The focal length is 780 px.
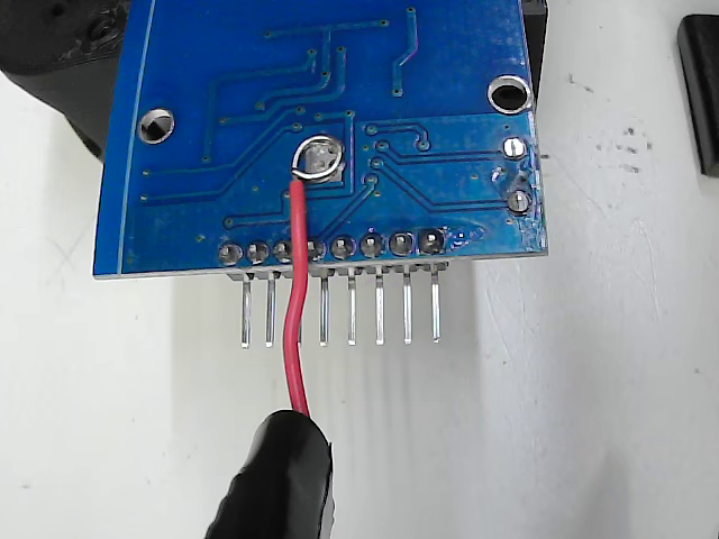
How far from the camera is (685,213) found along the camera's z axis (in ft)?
0.690

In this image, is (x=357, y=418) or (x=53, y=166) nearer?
(x=357, y=418)

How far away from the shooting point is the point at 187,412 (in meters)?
0.215

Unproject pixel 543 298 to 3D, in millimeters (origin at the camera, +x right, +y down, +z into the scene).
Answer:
(45, 7, 210)

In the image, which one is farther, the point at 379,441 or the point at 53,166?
the point at 53,166

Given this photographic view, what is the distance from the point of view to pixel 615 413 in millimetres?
198

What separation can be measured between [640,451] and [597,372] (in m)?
0.026

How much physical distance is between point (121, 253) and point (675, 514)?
15.5 centimetres

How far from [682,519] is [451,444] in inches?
2.74

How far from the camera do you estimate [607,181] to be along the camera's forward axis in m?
0.216

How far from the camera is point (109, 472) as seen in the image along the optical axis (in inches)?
8.40

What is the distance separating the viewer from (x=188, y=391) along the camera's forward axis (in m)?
0.217

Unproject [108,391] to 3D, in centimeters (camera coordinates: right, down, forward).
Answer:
(-8.3, 3.6, 22.0)

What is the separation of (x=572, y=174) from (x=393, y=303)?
0.210 ft

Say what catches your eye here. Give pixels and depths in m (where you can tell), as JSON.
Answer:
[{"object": "red wire", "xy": [293, 326]}, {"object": "thick black sleeve", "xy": [282, 484]}, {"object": "blue circuit board", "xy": [181, 67], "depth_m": 0.155}, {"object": "black block", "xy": [702, 91], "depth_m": 0.210}]

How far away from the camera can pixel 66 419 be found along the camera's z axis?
22.0 centimetres

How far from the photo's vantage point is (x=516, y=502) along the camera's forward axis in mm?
196
